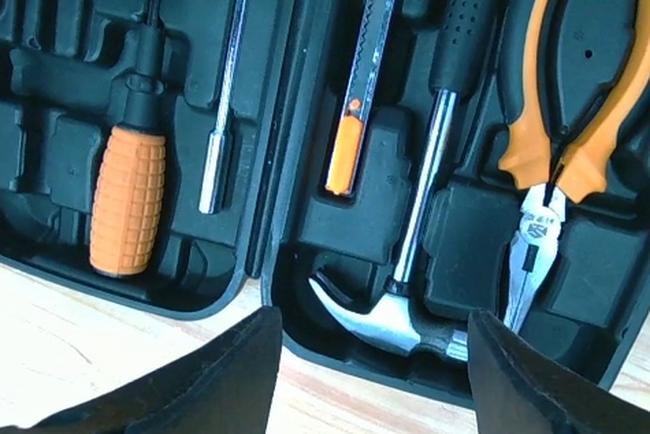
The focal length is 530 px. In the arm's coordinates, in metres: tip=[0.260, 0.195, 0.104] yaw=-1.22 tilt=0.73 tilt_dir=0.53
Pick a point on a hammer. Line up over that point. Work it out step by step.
Hammer: pixel (394, 327)
Going straight down, the gripper lands at: (404, 275)
Error right in the picture: about -0.004 m
Error up in the picture: about -0.022 m
Picture right, in the arm's axes = (cos(yaw), sin(yaw)) = (cos(-1.22), sin(-1.22)) = (0.344, -0.939)
Picture up, in the arm's axes = (-sin(yaw), cos(yaw)) = (0.939, 0.344)
Move = error right * picture right + error up * picture up = -0.004 * (0.344, -0.939) + (-0.022) * (0.939, 0.344) = (-0.022, -0.004) m
Target = tip + move = (0.260, 0.195) + (-0.022, -0.004) = (0.238, 0.191) m
Distance to move = sqrt((-0.022)^2 + (-0.004)^2) = 0.022 m
Lined up to begin with (within 0.02 m)? 0.022 >= 0.02, so no
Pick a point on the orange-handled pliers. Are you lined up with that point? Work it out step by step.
Orange-handled pliers: pixel (578, 177)
Going straight down, the gripper lands at: (404, 275)
Error right in the picture: about 0.063 m
Error up in the picture: about 0.040 m
Picture right, in the arm's axes = (cos(yaw), sin(yaw)) = (cos(-1.22), sin(-1.22)) = (0.344, -0.939)
Picture up, in the arm's axes = (-sin(yaw), cos(yaw)) = (0.939, 0.344)
Move = error right * picture right + error up * picture up = 0.063 * (0.344, -0.939) + 0.040 * (0.939, 0.344) = (0.059, -0.045) m
Target = tip + move = (0.260, 0.195) + (0.059, -0.045) = (0.319, 0.150) m
Distance to move = sqrt(0.059^2 + (-0.045)^2) = 0.074 m
Lined up (within 0.02 m)? 0.074 >= 0.02, so no
